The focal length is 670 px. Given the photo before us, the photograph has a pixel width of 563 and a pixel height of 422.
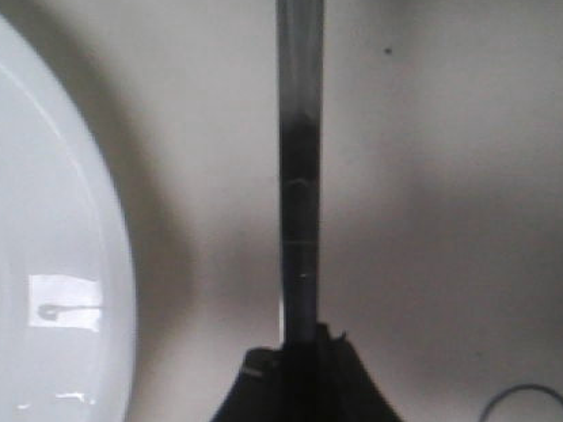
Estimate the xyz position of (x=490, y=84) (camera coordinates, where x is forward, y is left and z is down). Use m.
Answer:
(0.168, -0.053, -0.032)

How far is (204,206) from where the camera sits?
0.572 feet

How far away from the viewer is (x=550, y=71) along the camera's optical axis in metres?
0.17

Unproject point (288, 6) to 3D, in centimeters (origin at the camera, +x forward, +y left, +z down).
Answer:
(11.4, -0.1, -3.5)

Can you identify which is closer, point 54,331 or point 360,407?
point 360,407

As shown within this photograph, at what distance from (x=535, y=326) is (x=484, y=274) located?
0.02 metres

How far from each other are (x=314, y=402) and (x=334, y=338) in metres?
0.07

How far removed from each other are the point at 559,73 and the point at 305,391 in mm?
112

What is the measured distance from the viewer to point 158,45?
0.17m

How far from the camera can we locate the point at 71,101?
16.1 cm

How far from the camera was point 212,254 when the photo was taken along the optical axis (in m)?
0.17

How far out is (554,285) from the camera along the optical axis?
0.17m

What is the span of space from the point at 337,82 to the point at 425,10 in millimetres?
28

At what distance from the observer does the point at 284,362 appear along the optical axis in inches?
4.13

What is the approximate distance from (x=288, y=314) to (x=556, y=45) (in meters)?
0.10

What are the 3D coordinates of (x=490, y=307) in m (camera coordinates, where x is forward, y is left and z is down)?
(0.172, -0.054, 0.025)

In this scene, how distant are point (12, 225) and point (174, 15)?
0.227 feet

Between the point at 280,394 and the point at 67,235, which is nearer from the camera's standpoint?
the point at 280,394

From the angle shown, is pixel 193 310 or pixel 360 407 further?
pixel 193 310

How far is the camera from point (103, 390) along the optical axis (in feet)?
0.55

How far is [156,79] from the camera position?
0.567 ft
